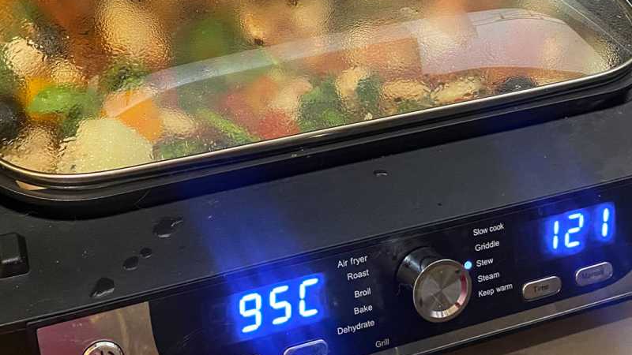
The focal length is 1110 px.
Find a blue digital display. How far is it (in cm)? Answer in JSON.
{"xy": [278, 306], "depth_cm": 48.8}
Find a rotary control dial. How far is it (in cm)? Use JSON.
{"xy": [435, 285], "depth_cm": 50.3}
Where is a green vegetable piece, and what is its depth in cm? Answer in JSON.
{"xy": [65, 102], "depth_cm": 51.5}
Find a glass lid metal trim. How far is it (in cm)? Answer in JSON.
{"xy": [294, 137], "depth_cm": 50.7}
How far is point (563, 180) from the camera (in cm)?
51.3
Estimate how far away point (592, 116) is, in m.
0.546
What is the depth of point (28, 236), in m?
0.477
